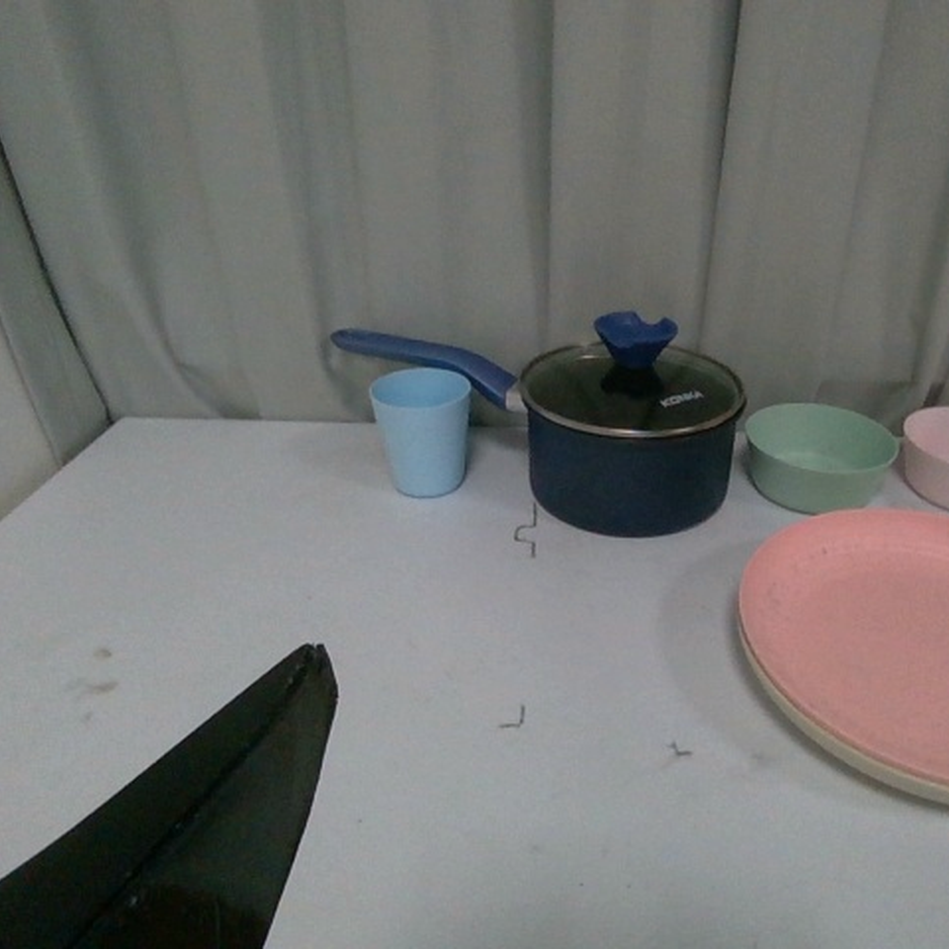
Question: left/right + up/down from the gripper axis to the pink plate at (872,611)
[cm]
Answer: 18.4 centimeters to the right; 24.8 centimeters down

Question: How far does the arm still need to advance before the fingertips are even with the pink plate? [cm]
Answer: 31.2 centimeters

